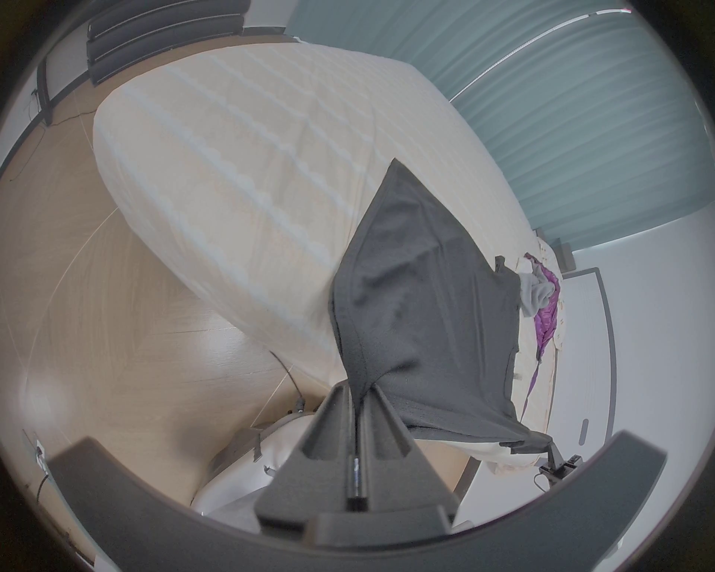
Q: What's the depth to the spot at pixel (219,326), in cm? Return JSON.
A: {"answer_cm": 46.5}
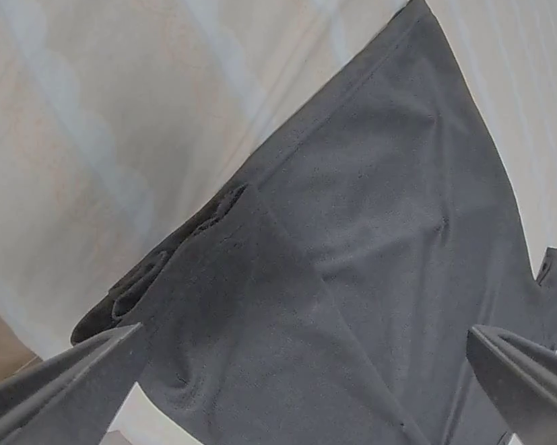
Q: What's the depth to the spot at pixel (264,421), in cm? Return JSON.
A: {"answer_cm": 19.1}
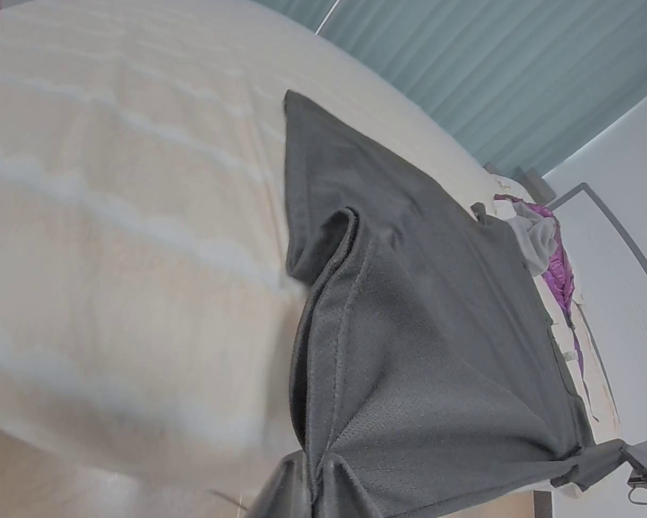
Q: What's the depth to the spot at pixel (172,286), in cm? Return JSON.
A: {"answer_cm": 10.5}
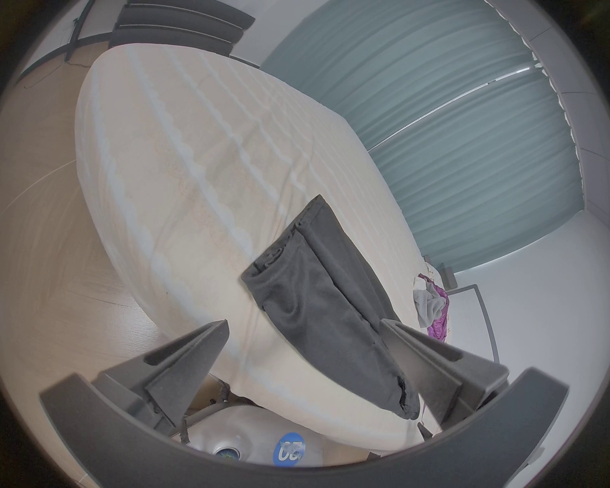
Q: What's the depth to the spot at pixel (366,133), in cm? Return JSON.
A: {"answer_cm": 133.9}
